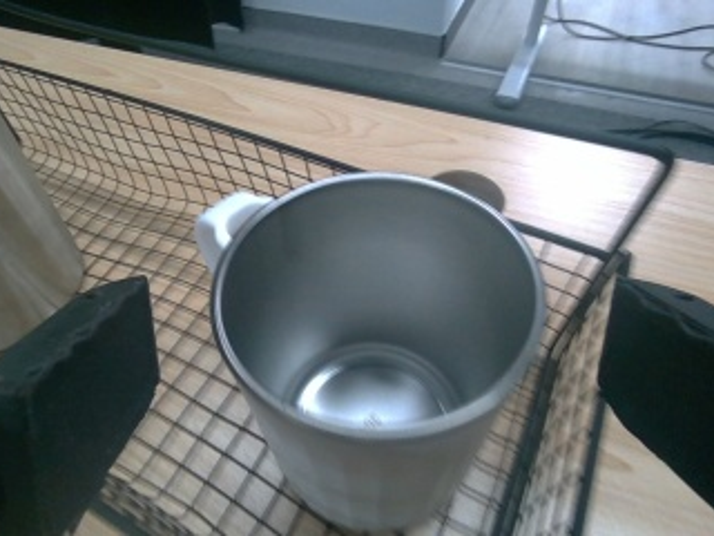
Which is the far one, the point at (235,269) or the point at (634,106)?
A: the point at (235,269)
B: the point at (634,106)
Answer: B
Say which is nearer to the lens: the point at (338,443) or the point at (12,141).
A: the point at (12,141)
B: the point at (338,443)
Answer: B
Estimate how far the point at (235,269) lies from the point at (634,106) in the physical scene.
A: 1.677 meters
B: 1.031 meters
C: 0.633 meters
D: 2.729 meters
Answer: A
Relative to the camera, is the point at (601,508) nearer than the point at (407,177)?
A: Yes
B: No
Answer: B
